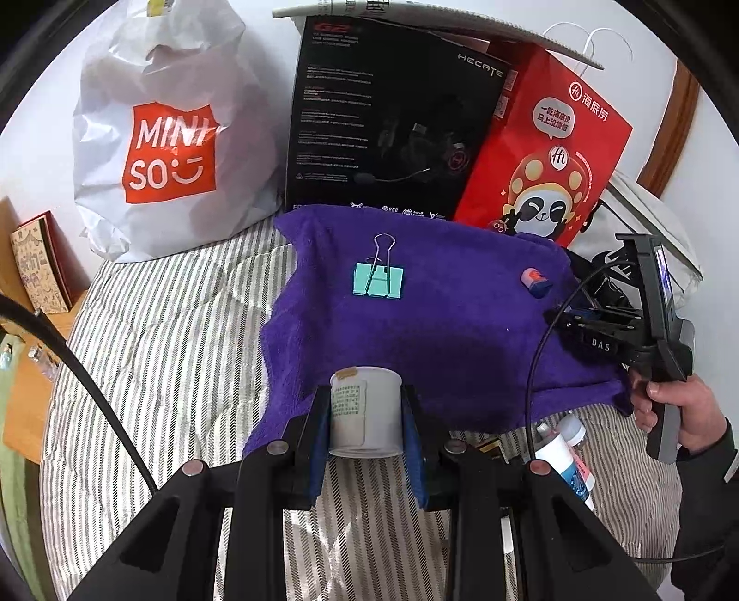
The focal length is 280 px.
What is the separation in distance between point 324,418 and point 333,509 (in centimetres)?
9.1

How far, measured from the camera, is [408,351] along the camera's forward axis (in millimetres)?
217

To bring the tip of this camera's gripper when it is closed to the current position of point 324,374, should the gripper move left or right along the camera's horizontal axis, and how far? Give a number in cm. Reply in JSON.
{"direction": "left", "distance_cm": 2.6}

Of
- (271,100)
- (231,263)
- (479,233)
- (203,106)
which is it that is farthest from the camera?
(479,233)

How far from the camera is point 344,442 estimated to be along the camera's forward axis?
9.3cm

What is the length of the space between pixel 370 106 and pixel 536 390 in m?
0.304

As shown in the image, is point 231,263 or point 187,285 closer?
point 187,285

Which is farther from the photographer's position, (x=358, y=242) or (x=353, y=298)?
(x=358, y=242)

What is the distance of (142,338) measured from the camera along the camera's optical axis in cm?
18.2

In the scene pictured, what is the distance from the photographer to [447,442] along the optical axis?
0.079m

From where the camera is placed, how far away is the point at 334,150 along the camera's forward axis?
0.811ft

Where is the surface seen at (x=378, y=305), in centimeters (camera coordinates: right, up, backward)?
(1.1, 1.3, -23.9)

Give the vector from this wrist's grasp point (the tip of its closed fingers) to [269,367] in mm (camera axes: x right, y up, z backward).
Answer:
(-56, 7, -31)

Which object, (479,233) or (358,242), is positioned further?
(479,233)

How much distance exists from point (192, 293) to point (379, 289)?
168 mm

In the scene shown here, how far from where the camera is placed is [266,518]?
2.00 inches

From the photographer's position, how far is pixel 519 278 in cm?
30.8

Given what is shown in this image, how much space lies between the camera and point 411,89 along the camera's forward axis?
20.1 cm

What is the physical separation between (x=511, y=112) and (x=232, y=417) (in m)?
0.377

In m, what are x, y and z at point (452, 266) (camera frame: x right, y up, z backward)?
(0.095, 0.059, -0.293)

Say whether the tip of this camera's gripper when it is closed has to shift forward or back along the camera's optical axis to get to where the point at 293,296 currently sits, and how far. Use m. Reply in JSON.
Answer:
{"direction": "forward", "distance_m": 0.057}

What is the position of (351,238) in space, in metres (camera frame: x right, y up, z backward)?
(-0.013, 0.080, -0.269)

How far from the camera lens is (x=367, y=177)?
27.8 cm

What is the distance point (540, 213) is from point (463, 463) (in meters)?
0.370

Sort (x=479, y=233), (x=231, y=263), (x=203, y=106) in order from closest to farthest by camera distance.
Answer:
(x=203, y=106) < (x=231, y=263) < (x=479, y=233)

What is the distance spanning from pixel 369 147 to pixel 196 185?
0.170 meters

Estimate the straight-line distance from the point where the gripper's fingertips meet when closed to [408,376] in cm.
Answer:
8.0
